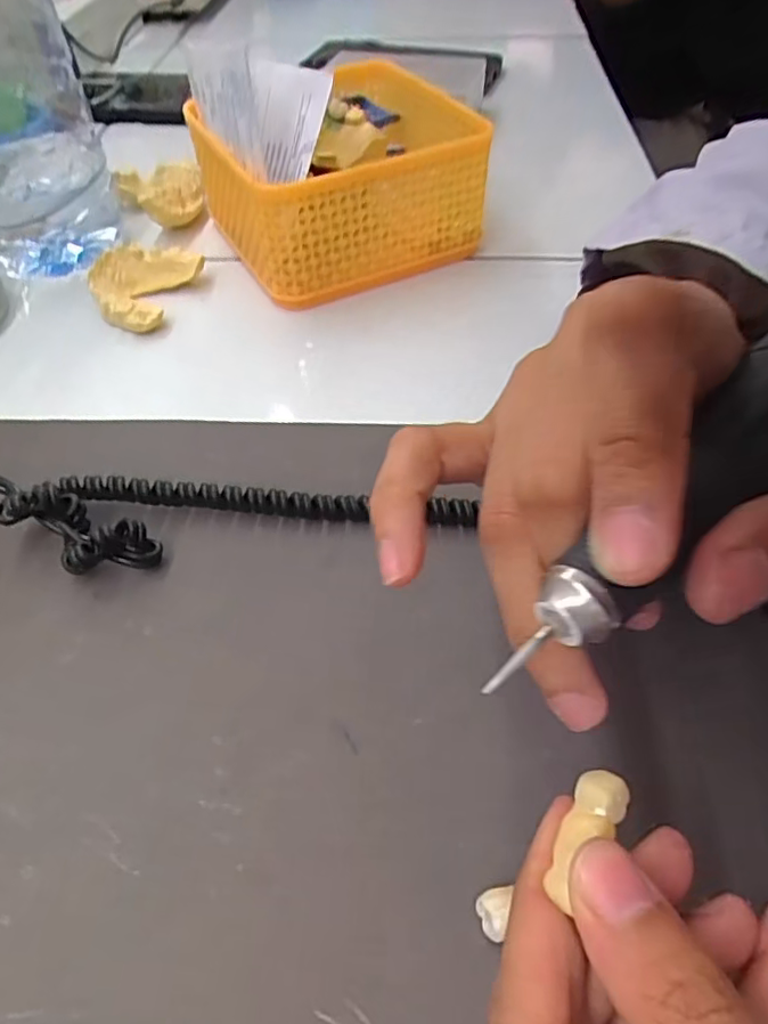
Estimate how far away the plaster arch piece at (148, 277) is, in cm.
34.0
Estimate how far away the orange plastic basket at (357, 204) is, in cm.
37.1
